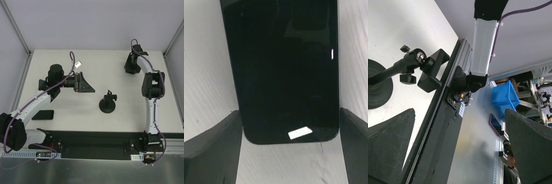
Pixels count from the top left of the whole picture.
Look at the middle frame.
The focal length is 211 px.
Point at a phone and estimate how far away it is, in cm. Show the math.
Position in the image: (281, 47)
Endpoints: (228, 50), (338, 48)
Apparent span = sqrt((338 - 228)^2 + (50 - 48)^2) = 110 px
Physical span: about 6.9 cm
Depth = focal length * physical span / apparent span = 211 * 6.9 / 110 = 13.2 cm
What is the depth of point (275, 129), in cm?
15.2
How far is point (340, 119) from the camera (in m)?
0.141
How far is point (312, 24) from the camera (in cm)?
12.5
